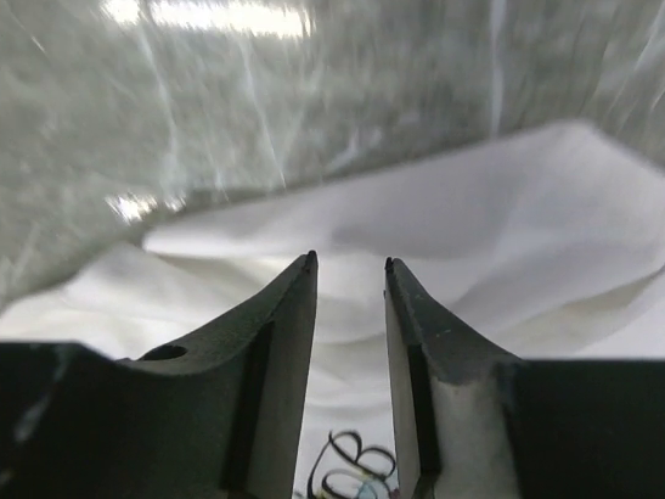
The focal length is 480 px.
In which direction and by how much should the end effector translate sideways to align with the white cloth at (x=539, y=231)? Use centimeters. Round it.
Estimate: 8 centimeters right.

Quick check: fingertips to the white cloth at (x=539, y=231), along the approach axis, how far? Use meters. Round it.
The white cloth at (x=539, y=231) is 0.04 meters ahead.

